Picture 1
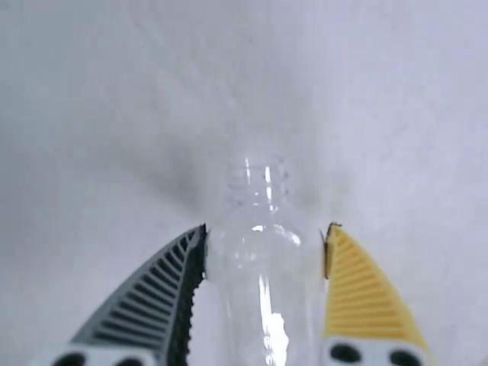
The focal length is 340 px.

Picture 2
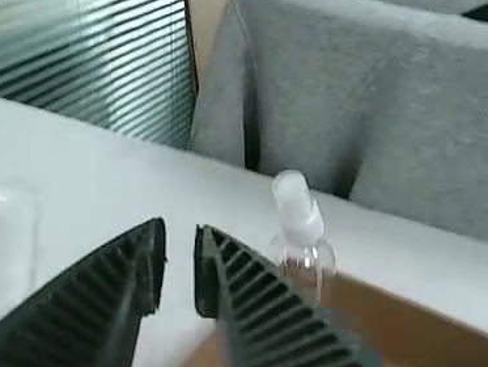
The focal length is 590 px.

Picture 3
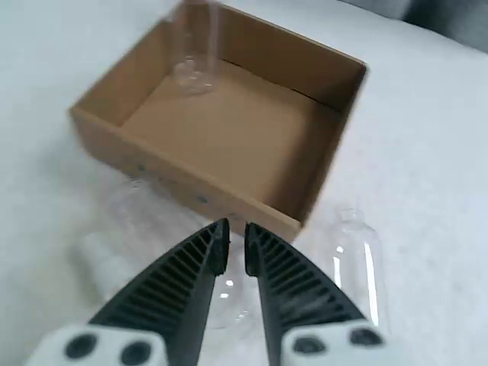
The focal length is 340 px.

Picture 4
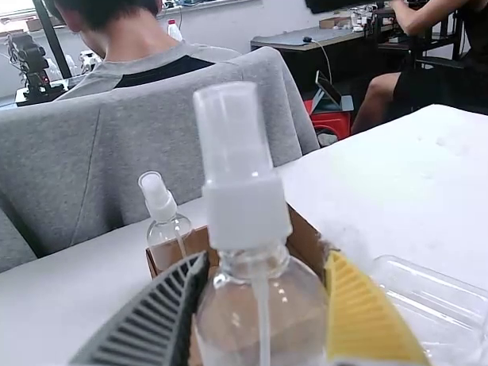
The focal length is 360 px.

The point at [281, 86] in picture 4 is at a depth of 57 centimetres.
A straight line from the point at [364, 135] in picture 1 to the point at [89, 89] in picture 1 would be 11 centimetres long.
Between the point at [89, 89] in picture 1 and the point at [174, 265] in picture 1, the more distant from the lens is the point at [89, 89] in picture 1.
